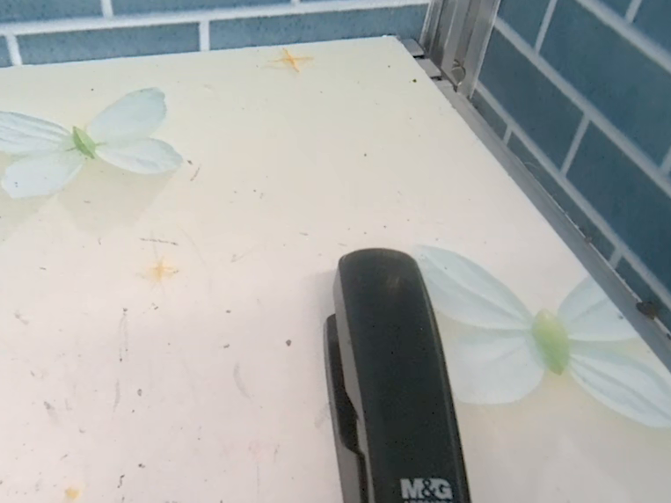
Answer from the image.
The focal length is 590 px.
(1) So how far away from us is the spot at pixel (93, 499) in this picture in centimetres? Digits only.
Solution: 16.7
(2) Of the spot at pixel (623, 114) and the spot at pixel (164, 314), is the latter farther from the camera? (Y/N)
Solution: N
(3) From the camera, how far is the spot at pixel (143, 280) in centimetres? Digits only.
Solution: 24.2
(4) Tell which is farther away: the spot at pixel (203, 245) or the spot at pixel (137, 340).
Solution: spot at pixel (203, 245)
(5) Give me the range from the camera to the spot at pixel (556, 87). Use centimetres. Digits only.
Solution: 40.6
